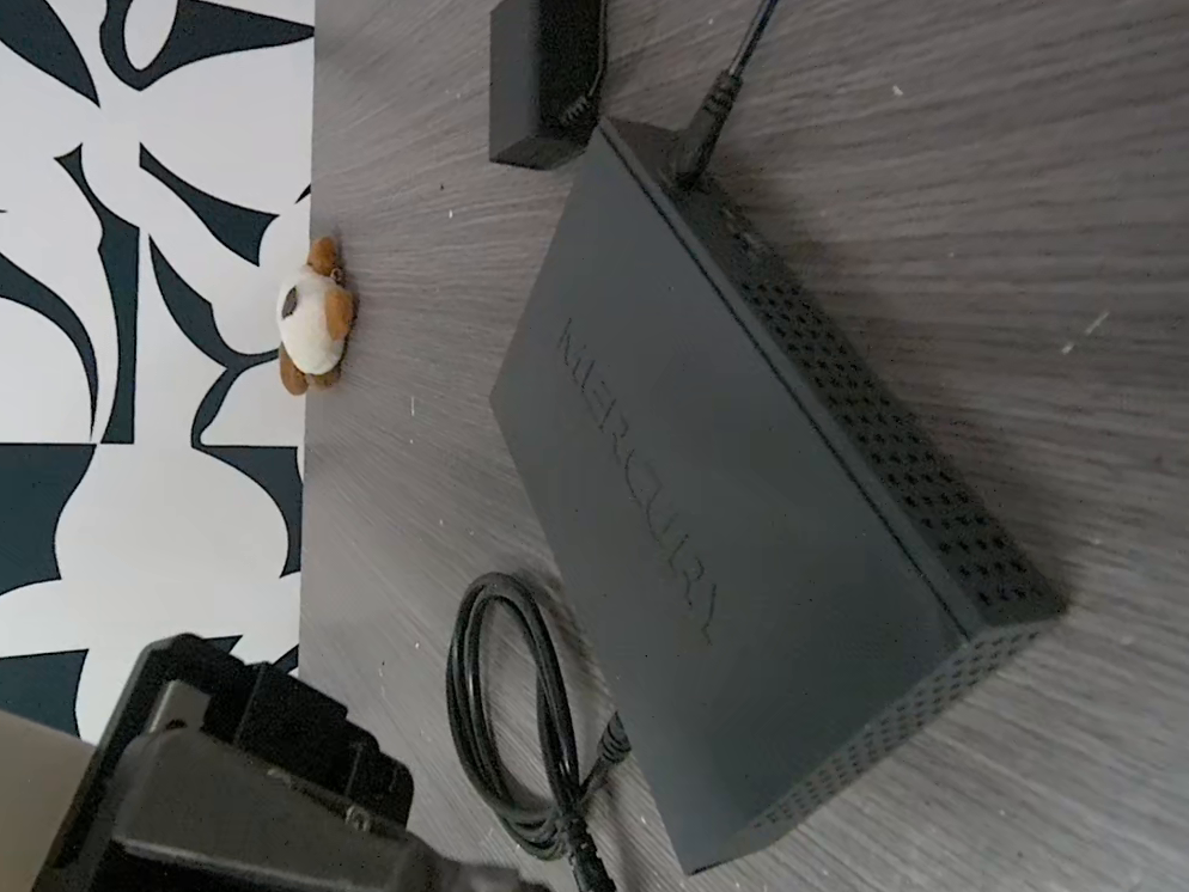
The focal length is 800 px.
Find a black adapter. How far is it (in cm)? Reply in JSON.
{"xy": [547, 18], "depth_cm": 26.1}
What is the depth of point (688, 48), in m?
0.231
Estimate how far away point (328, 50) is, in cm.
57.9
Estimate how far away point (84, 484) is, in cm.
66.2
